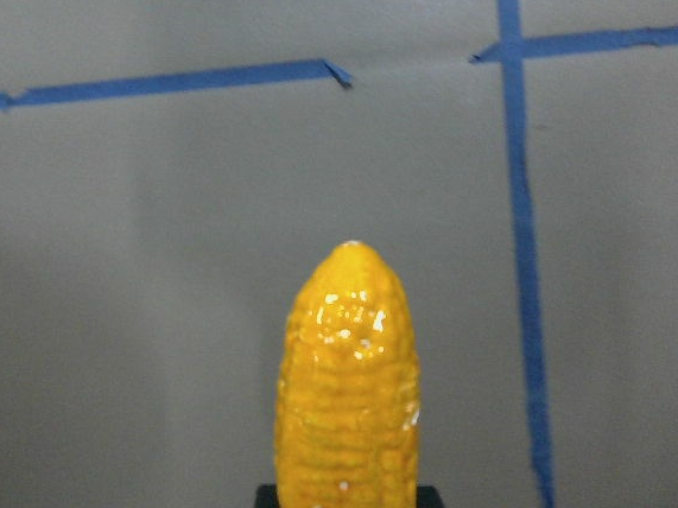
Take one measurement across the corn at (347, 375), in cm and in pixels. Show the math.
Real size ≈ 3.4 cm
Opposite edges: (280, 375), (418, 375)
Apparent size = 418 - 280 = 138 px
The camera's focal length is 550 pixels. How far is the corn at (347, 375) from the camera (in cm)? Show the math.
Depth = focal length · real size / apparent size = 550 · 3.4 / 138 = 13.6 cm
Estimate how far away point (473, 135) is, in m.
0.268
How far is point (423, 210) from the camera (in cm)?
27.1
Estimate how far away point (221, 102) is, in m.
0.290
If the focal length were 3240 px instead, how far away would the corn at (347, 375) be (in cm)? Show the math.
Depth = focal length · real size / apparent size = 3240 · 3.4 / 138 = 79.8 cm
